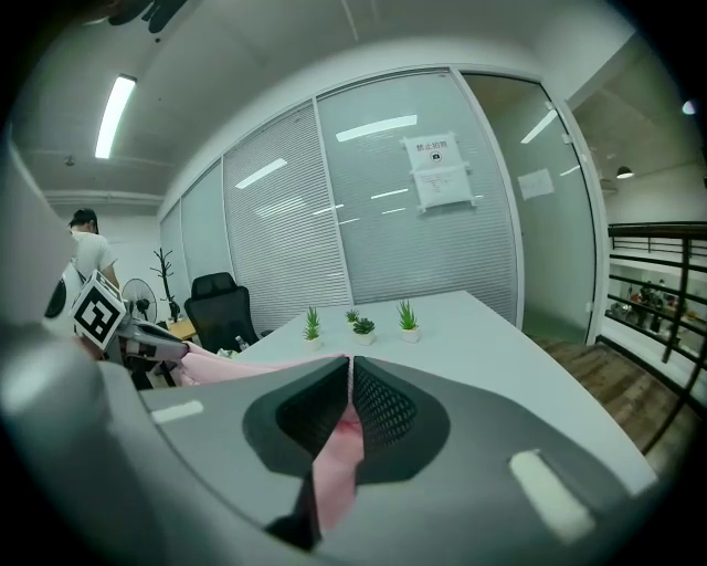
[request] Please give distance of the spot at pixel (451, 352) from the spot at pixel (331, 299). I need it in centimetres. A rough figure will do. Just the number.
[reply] 86
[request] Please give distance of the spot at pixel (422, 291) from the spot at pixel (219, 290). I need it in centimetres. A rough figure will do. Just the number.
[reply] 146
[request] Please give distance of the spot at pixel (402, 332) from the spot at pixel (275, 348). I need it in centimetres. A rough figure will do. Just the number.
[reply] 49
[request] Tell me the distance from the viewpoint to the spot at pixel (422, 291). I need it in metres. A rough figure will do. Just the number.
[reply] 0.97
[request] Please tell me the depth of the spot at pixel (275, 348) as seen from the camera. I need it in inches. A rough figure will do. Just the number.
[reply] 24
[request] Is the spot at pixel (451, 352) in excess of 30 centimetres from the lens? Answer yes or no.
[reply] yes
